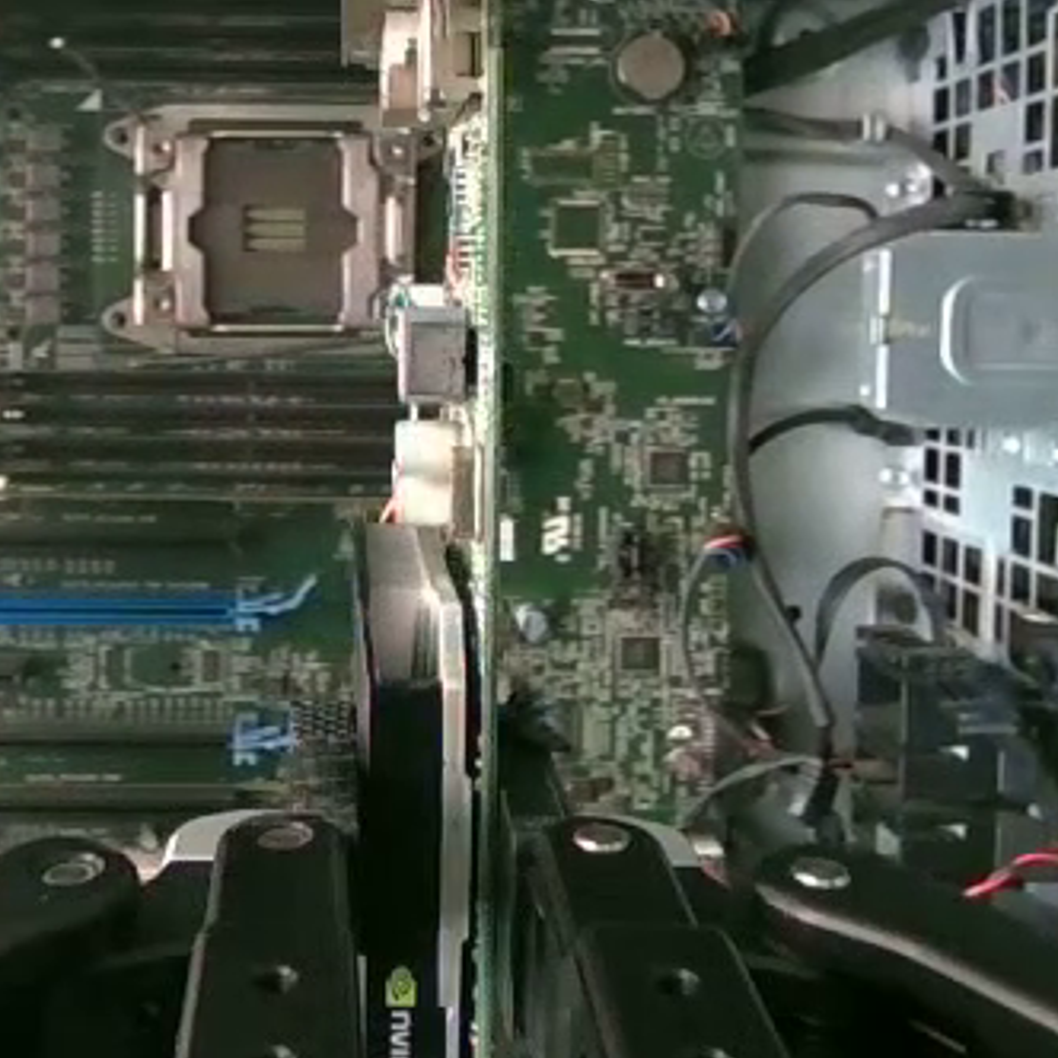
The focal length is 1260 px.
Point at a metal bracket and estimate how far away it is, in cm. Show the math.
Position in the image: (999, 329)
Edge pixels: (1042, 234), (1042, 425)
Span in pixels = 425 - 234 = 191 px
True span: about 4.8 cm
Distance = focal length * true span / span in pixels = 1260 * 4.8 / 191 = 31.7 cm
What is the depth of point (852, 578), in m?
0.37
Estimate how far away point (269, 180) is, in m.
0.38
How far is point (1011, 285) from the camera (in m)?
0.31
